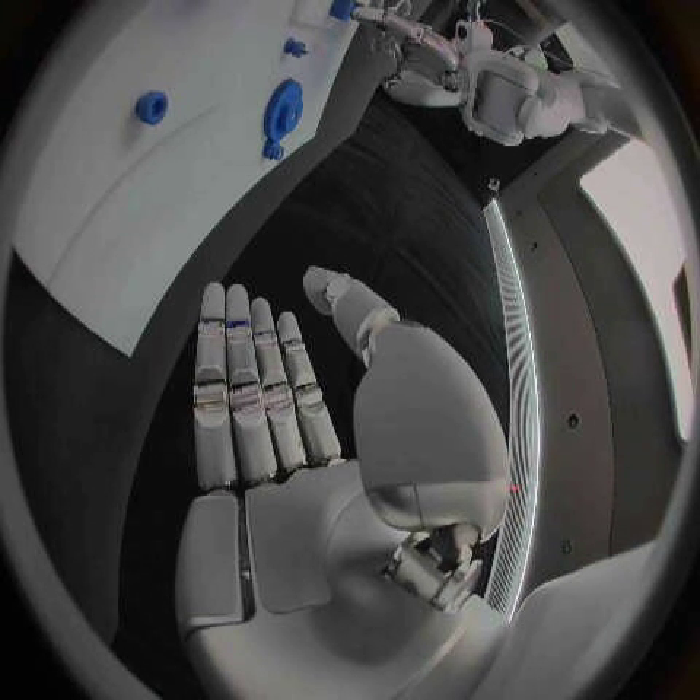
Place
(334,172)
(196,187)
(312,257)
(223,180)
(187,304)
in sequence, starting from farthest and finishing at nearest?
(334,172), (312,257), (187,304), (223,180), (196,187)

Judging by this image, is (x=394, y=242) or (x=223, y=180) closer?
(x=223, y=180)

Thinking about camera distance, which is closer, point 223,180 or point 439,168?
point 223,180

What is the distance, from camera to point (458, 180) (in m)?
1.93

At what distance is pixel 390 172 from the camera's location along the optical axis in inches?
44.89

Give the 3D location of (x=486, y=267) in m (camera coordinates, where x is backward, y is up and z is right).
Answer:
(-1.554, 0.616, 1.343)

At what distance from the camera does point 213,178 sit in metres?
0.13

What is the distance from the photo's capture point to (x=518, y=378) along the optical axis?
1249 mm

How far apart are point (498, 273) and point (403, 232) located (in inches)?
60.32

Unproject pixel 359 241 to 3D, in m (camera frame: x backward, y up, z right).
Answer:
(-0.846, 0.387, 0.058)

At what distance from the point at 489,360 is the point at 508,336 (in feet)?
1.97

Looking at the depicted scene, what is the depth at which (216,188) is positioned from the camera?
144 mm

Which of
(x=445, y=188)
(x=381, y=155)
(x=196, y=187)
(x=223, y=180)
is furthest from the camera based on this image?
(x=445, y=188)

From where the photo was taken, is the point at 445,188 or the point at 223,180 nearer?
the point at 223,180

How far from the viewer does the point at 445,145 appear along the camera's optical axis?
1809 millimetres

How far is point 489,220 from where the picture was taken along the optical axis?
2.00 meters

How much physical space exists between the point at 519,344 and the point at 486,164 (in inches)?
76.32

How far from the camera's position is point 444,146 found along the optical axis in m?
1.83

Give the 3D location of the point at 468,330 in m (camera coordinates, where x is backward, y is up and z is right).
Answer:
(-1.095, 0.087, 0.767)

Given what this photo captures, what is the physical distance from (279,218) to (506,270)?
2.24m

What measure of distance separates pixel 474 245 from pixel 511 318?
657 millimetres

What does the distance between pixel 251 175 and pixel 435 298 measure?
1.00 metres

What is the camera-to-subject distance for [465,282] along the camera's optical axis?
1.23 m
